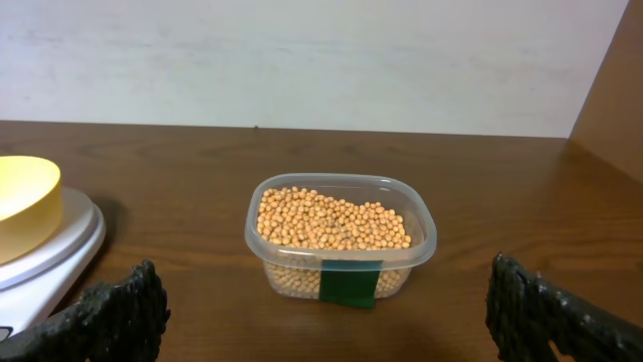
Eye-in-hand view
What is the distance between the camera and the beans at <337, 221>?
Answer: 30.3 cm.
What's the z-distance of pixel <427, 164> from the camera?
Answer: 52.4 cm.
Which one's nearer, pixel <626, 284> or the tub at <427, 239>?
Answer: The tub at <427, 239>.
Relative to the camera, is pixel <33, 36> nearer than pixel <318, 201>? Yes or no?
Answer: No.
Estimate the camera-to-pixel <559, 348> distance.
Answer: 6.2 cm.
